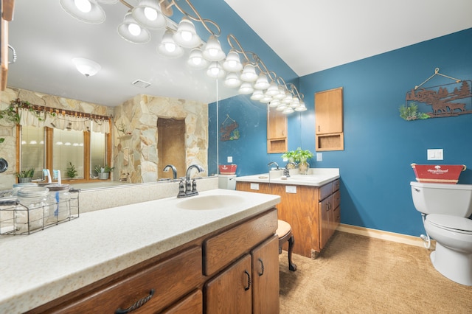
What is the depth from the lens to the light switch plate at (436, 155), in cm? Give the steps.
Opposite edges: (426, 154), (443, 154)
True span across the view ≈ 19.8 cm
Span in the image = 443 − 426 = 17 px
Focal length ≈ 200 px
Distance from the camera = focal length × true span / span in the image = 200 × 19.8 / 17 = 232.9 cm
